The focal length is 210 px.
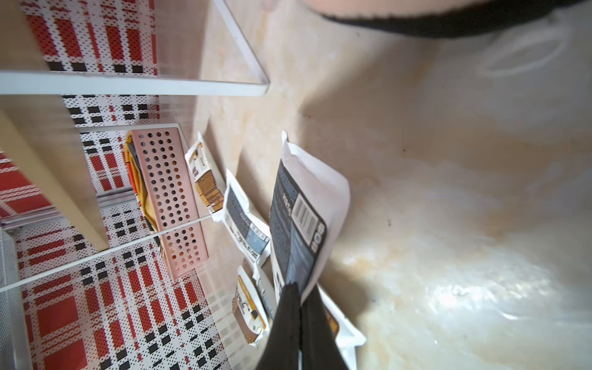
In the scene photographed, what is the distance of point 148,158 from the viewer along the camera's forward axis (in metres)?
0.429

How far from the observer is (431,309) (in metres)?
0.120

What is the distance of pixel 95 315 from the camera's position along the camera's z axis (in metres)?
0.608

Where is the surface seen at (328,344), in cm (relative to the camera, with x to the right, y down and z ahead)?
(0.9, 4.5, 6.1)

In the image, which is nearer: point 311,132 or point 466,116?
point 466,116

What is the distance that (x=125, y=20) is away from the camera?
0.424 m

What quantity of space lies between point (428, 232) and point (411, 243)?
12mm

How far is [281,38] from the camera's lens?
0.528 ft

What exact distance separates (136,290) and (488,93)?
3.037ft

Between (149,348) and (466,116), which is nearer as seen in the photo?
(466,116)

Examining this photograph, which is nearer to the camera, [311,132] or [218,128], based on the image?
[311,132]

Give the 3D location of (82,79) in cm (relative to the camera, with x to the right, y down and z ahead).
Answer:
(-11.5, -5.1, 11.0)

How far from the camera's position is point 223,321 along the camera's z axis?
1.839 feet

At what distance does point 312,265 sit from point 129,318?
0.849m

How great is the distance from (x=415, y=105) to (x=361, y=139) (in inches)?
1.33

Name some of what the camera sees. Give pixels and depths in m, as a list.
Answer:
- grey-blue bag (301, 207): 0.096 m

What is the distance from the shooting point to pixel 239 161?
10.50 inches

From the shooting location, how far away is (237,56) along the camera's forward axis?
216mm
